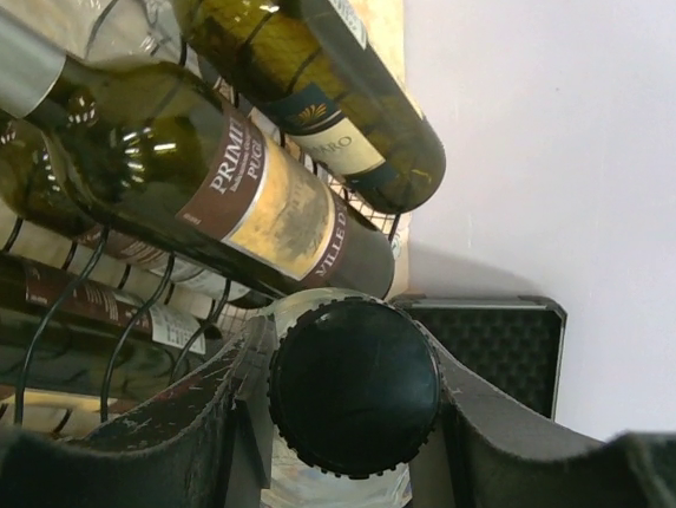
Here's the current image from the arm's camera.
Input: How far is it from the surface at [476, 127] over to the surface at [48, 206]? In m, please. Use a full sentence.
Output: Going straight from the surface at [476, 127] to the surface at [48, 206] covers 0.479 m.
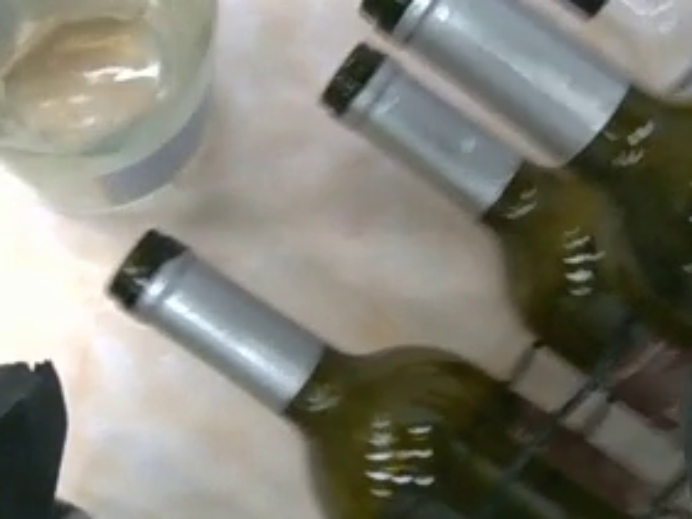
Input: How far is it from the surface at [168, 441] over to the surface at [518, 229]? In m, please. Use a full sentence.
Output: Going straight from the surface at [168, 441] to the surface at [518, 229] covers 0.152 m.
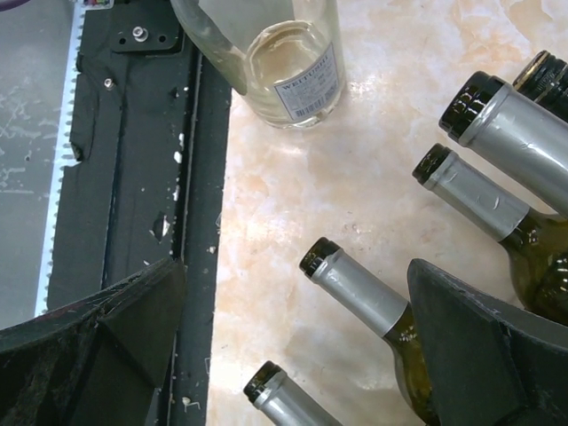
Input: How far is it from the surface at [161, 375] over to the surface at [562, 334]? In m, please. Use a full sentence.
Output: Going straight from the surface at [161, 375] to the surface at [562, 334] covers 0.114 m.
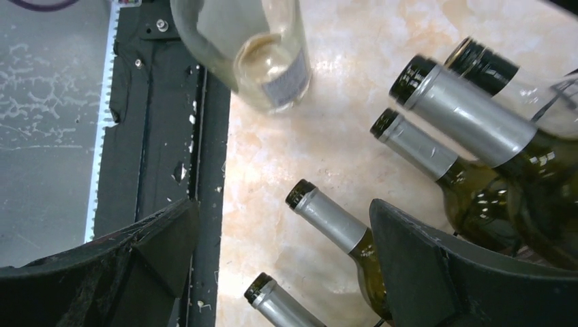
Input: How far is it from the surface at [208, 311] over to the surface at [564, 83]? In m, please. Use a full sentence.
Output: Going straight from the surface at [208, 311] to the surface at [564, 83] covers 0.427 m.
